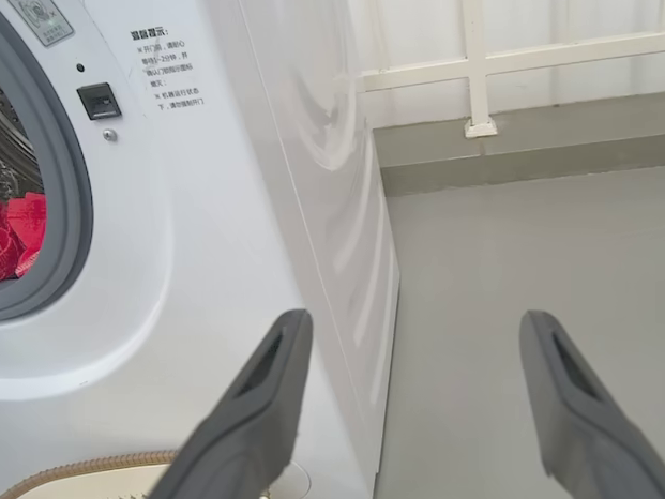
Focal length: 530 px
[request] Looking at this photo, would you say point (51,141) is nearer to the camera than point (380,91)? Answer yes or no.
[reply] Yes
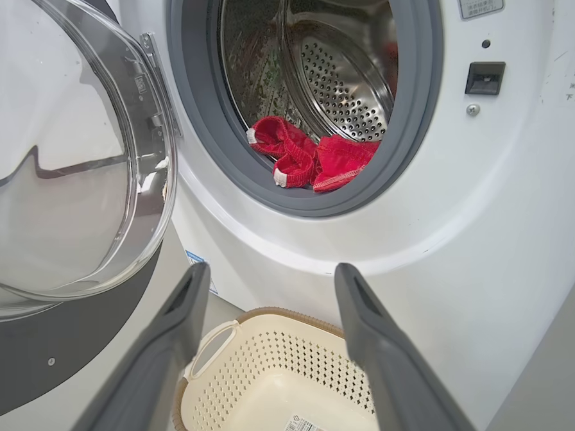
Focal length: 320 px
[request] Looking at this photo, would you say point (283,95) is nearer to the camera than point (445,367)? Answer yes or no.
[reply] No
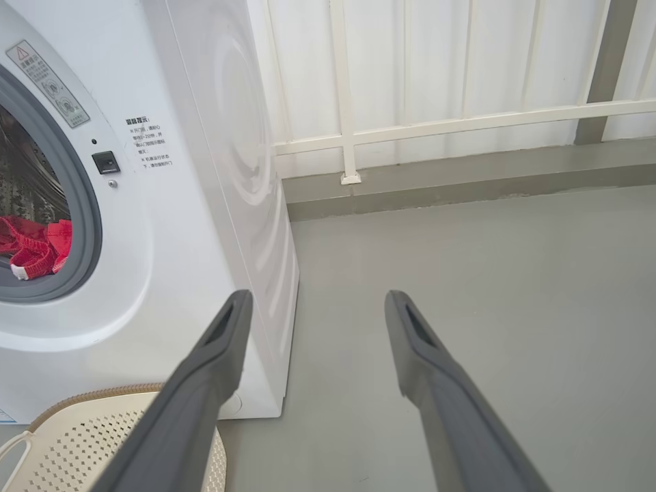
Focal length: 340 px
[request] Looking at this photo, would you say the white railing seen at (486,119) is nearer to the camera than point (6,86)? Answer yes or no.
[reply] No
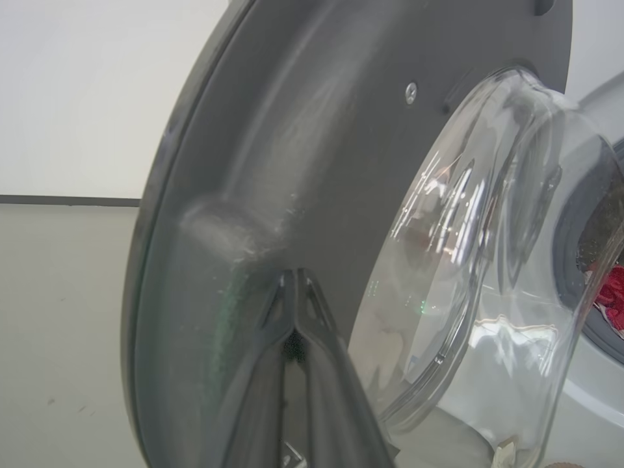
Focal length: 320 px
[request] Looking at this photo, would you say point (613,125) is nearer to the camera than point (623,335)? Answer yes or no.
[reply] Yes
